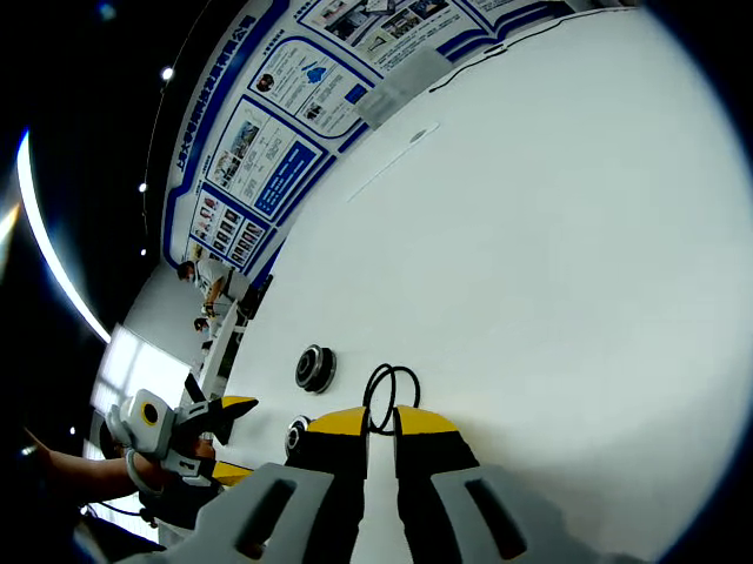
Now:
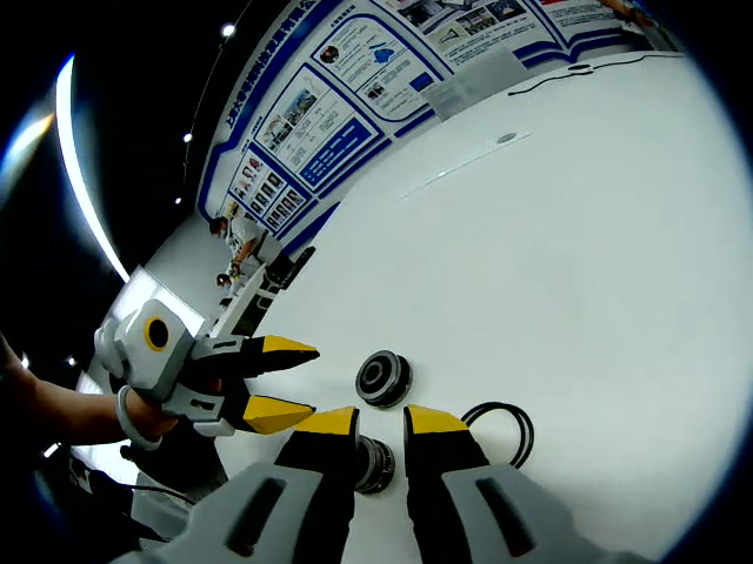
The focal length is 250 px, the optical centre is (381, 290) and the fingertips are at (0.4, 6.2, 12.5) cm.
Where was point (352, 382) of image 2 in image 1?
[293, 376]
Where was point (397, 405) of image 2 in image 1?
[328, 389]
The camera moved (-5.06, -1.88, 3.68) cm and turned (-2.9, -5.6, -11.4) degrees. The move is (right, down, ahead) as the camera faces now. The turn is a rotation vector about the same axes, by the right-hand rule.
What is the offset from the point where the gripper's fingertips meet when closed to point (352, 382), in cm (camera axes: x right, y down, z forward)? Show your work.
Match in image 1: (293, 376)
Lens distortion: too large to triangulate
Depth ≈ 21.7 cm
Right of the camera ≈ -2.6 cm
Down from the camera ≈ 8.5 cm
From the fingertips = (right, down, depth) - fingertips = (-2.6, 8.5, 21.7) - (0.4, 6.2, 12.5) = (-3.0, 2.3, 9.2) cm
If I closed now, would that point be between the fingertips? no
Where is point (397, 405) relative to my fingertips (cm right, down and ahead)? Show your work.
Match in image 1: (328, 389)
Lens distortion: too large to triangulate
Depth ≈ 16.6 cm
Right of the camera ≈ 1.1 cm
Down from the camera ≈ 8.3 cm
From the fingertips = (right, down, depth) - fingertips = (1.1, 8.3, 16.6) - (0.4, 6.2, 12.5) = (0.7, 2.1, 4.1) cm
If I closed now, would that point be between the fingertips? no
